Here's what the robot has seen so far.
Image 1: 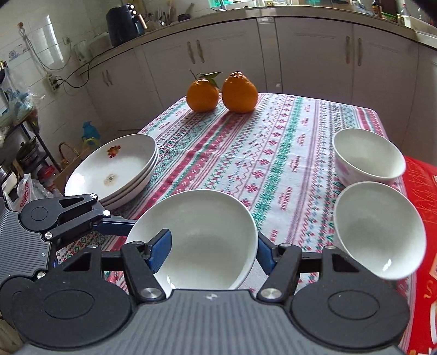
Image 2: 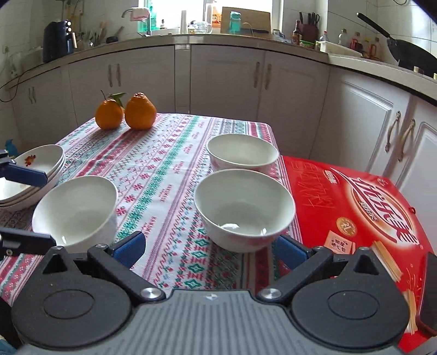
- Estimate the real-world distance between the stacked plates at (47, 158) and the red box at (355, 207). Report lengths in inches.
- about 23.4 inches
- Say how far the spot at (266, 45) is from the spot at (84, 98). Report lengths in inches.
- about 44.4 inches
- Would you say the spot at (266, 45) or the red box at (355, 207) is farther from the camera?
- the spot at (266, 45)
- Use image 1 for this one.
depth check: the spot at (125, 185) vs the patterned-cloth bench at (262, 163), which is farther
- the patterned-cloth bench at (262, 163)
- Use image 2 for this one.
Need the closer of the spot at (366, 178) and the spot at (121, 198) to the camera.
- the spot at (121, 198)
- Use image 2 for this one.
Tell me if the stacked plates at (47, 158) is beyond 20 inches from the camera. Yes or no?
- no
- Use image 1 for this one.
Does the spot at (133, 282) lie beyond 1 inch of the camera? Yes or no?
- yes
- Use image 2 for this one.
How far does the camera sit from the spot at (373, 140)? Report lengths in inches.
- about 21.3 inches
